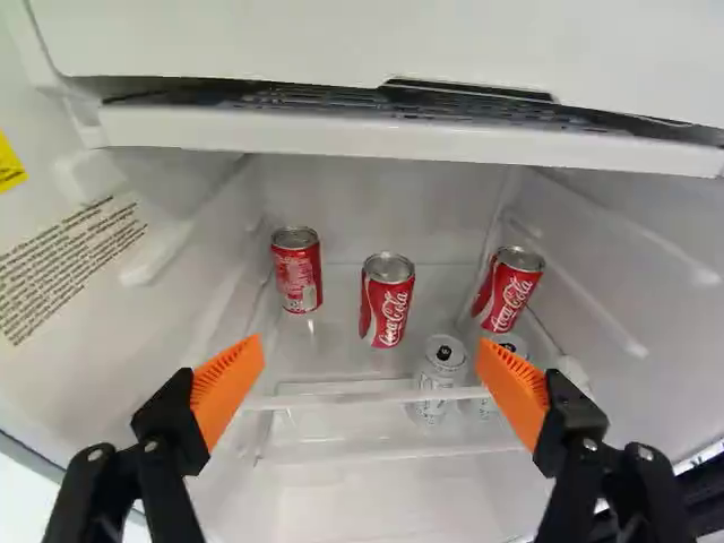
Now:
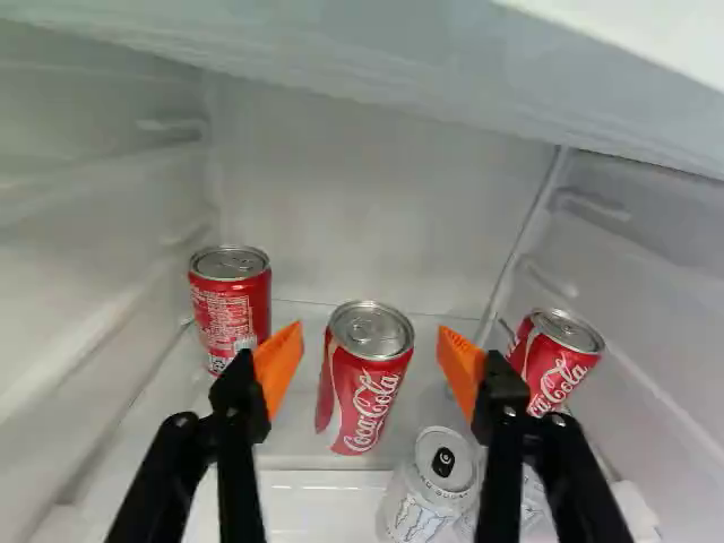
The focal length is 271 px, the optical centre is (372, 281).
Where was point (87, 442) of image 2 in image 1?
hidden
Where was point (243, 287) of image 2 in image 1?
[305, 253]
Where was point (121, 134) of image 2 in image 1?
[225, 166]
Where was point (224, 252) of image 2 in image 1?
[289, 232]
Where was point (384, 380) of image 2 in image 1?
[399, 296]
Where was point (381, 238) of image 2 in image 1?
[391, 207]
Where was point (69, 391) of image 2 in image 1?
[227, 318]
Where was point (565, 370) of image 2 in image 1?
[517, 285]
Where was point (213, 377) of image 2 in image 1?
[290, 313]
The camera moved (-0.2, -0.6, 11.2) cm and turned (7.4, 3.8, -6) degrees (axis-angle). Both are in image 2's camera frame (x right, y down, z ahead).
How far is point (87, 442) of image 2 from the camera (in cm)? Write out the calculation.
In image 1: hidden, so can't triangulate
Estimated depth ≈ 16.0 cm
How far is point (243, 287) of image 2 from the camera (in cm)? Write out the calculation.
In image 1: (305, 253)
Lens distortion: small
With the camera's turn undone = (305, 253) rotated by (-7.4, -3.8, 6) degrees = (288, 280)
Disparity in x = 288 − 243 = 45 px
Pixels from centre = 288 − 372 = -84 px
Depth = (focal length × move right − pixels from centre × move ahead) / disparity = (271 × (-0.2) − (-84) × 11.2) / 45 = (-54.2 − (-940.8)) / 45 = 886.6 / 45 = 19.7 cm
